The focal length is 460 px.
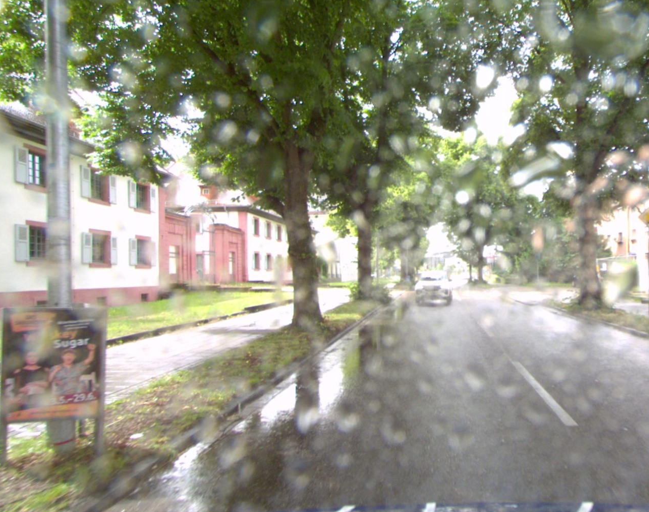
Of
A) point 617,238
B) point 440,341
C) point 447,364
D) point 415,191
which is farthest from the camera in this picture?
point 617,238

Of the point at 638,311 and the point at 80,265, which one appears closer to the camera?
the point at 638,311

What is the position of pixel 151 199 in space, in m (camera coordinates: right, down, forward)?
(-8.96, -3.05, 28.40)

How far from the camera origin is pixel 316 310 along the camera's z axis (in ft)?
36.4

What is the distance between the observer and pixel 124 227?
2603cm

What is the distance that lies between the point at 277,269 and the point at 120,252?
74.0ft

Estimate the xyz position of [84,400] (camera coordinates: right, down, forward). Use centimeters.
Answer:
(-179, 113, 411)

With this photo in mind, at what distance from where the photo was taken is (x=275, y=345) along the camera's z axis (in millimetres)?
9982

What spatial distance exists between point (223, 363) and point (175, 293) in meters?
20.8

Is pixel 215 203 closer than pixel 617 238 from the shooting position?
Yes

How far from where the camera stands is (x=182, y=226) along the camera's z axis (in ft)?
105

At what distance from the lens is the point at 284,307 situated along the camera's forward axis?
20337 millimetres

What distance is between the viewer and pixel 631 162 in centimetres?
1346

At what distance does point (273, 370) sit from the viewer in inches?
308

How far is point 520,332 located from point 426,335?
8.37ft

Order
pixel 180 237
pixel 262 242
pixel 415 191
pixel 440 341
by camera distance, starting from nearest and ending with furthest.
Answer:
pixel 440 341, pixel 180 237, pixel 415 191, pixel 262 242

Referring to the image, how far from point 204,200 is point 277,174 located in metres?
31.2

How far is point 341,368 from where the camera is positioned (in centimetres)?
803

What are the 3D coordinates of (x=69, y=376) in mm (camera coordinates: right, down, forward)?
(-1891, 947, 4129)

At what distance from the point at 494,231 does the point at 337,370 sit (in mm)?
42498

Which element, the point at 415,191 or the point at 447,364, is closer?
the point at 447,364

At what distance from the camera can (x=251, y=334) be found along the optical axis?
12382 mm

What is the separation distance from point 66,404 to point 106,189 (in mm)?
22631
